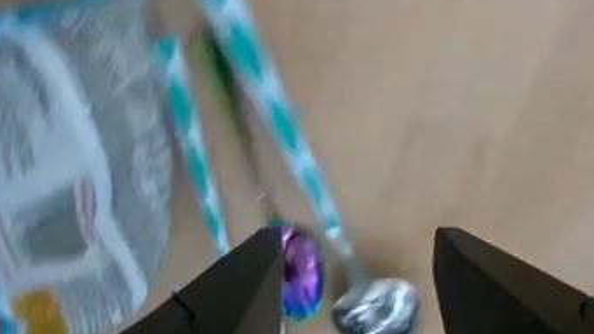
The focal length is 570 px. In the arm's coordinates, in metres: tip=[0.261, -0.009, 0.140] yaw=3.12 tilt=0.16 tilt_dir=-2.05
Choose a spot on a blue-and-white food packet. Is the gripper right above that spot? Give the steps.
Blue-and-white food packet: pixel (20, 213)
Going straight down, the gripper lands at: (304, 124)
Offset right in the picture ~ -0.095 m
Offset up in the picture ~ -0.015 m
Picture right, in the arm's axes = (cos(yaw), sin(yaw)) = (cos(3.12), sin(3.12)) = (-1.000, 0.022)
Picture up, in the arm's axes = (-sin(yaw), cos(yaw)) = (-0.022, -1.000)
Move = offset right * picture right + offset up * picture up = -0.095 * (-1.000, 0.022) + (-0.015) * (-0.022, -1.000) = (0.095, 0.013) m
New position = tip + move = (0.261, -0.009) + (0.095, 0.013) = (0.356, 0.004) m
Length of the move = sqrt(0.095**2 + 0.013**2) = 0.096 m
Lined up (within 0.02 m)? 0.096 >= 0.02, so no
